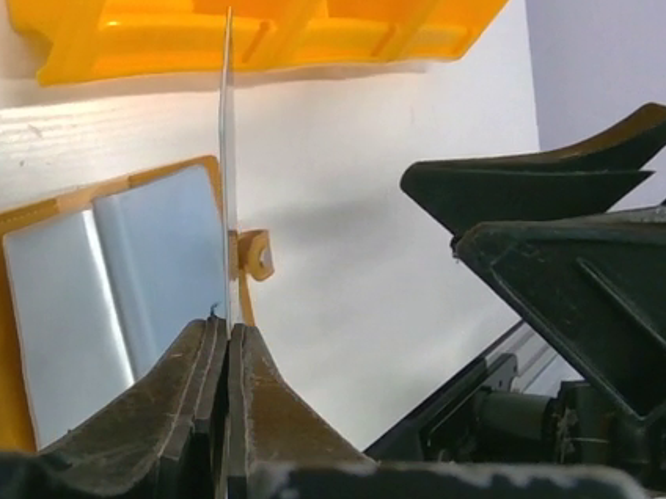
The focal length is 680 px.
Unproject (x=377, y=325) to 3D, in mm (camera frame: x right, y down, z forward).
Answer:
(28, 51, 462)

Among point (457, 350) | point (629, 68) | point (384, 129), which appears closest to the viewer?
point (384, 129)

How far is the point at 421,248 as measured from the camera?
525mm

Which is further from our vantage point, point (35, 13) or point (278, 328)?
point (278, 328)

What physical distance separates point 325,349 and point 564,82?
0.505 m

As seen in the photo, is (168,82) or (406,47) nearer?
(168,82)

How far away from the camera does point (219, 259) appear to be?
323 mm

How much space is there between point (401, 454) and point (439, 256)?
0.159 m

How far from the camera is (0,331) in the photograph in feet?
0.750

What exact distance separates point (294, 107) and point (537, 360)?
0.441m

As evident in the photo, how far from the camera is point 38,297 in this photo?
23.6 centimetres

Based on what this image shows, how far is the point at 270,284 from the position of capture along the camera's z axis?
14.44 inches

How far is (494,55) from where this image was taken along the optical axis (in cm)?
67.0

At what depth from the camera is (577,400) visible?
1.714ft

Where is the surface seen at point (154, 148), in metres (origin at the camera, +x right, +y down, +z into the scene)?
(-0.080, -0.045, 0.298)

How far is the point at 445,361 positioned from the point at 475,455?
0.267 ft

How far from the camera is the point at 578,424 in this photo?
513 mm

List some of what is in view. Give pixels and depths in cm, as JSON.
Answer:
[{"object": "holder", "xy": [95, 286], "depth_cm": 25.8}]
